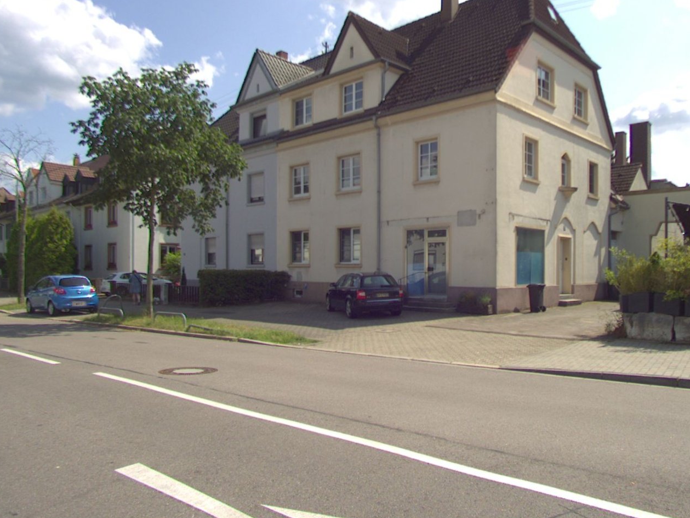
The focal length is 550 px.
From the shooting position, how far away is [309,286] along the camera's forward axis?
2440cm

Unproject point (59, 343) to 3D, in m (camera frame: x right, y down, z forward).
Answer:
(-6.41, 1.85, 12.77)

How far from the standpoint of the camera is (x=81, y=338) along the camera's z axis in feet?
45.4

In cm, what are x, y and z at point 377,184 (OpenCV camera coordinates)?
(132, -286, 2156)

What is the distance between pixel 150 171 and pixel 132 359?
707 cm

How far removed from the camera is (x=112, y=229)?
40.4 m

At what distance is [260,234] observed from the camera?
2725cm

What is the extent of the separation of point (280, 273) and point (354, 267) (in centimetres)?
485

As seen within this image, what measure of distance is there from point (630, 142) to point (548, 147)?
18.7 m

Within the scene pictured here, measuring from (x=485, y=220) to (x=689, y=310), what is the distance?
802 centimetres

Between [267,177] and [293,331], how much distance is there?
13.8 m

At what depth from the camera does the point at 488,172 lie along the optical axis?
17951 millimetres

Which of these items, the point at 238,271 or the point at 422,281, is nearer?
the point at 422,281

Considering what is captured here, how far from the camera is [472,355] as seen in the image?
10.3 metres

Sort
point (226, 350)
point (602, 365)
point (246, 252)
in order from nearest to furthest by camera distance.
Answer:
point (602, 365)
point (226, 350)
point (246, 252)

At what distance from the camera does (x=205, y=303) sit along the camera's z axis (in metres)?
23.0

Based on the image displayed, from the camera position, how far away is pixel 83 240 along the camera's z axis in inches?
1750

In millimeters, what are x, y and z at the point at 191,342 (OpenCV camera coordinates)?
(-3533, 1887, 12907)

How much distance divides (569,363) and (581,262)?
1491 centimetres

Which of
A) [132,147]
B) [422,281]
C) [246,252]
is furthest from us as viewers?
[246,252]

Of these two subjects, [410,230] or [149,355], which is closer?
[149,355]

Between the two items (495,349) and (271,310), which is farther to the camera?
(271,310)

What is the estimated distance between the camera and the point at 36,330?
1607 cm
